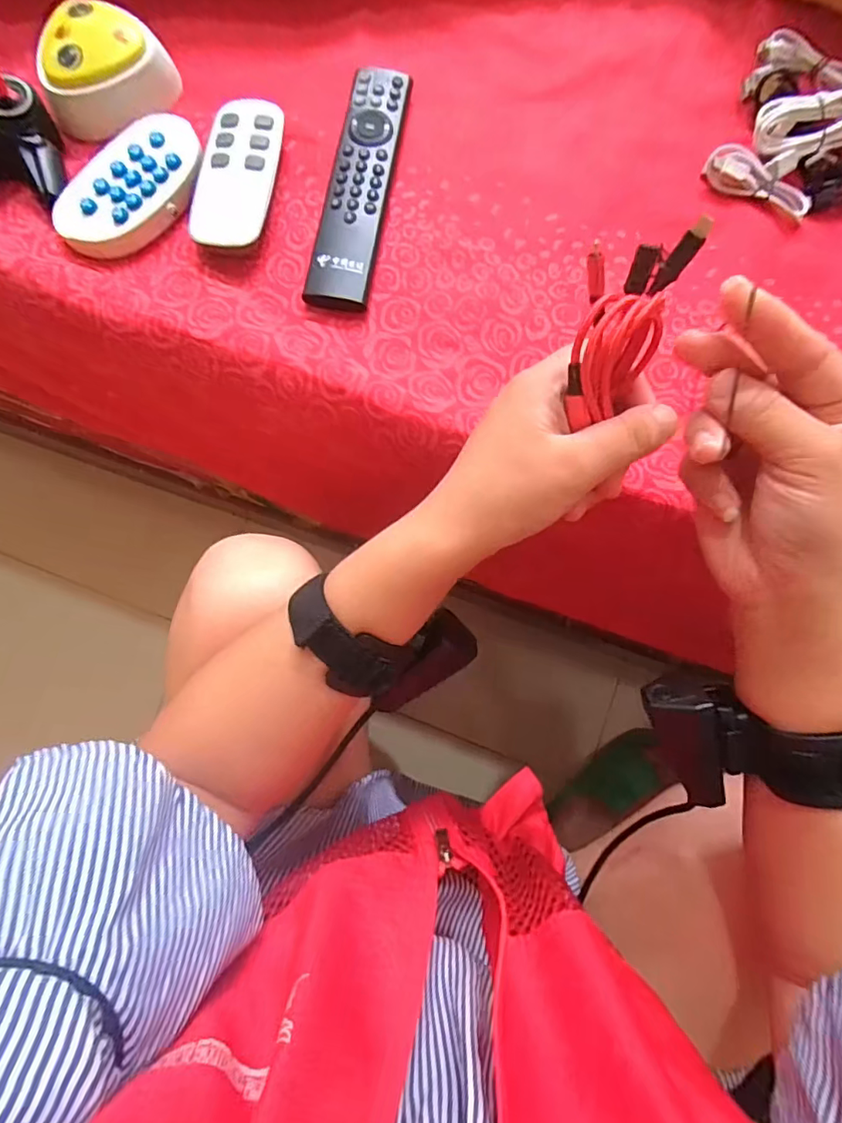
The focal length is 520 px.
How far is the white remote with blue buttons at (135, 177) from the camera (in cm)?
35.0
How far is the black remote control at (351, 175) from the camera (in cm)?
35.2
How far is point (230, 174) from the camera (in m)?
0.340
